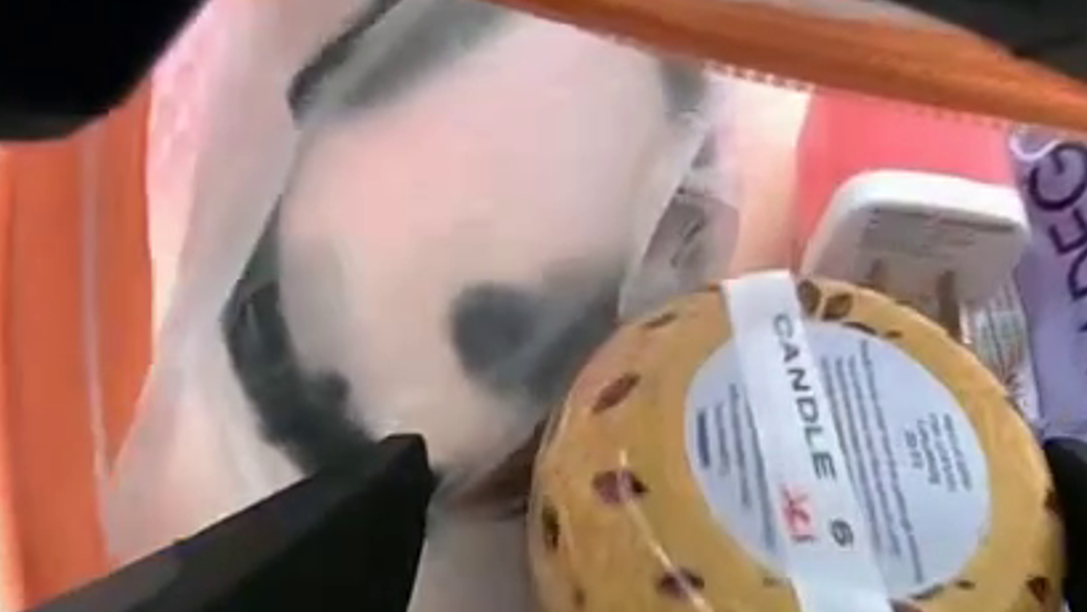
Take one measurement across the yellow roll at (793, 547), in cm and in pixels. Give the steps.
Physical size ≈ 5.7 cm
Opposite edges: (532, 575), (1056, 520)
Size in the image = sqrt((1056 - 532)^2 + (575 - 520)^2) = 527 px
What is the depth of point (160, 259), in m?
0.13
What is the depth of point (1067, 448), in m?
0.10
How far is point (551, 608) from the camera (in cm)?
9.0
